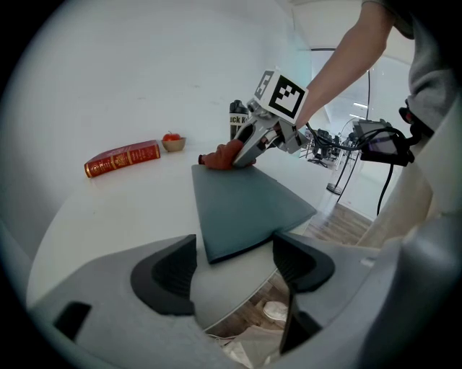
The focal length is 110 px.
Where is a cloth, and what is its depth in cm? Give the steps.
Position in the image: (220, 156)
Edges: (217, 146), (230, 169)
Size in the image = sqrt((230 - 217)**2 + (169 - 146)**2) = 26 px
True size ~ 5.7 cm
Distance from the camera = focal length * true size / size in the image = 110 * 5.7 / 26 = 24.1 cm
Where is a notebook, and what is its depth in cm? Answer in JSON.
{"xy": [246, 205], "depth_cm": 11.7}
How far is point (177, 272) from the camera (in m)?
0.053
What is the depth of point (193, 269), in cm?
8.2
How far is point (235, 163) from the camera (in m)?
0.222
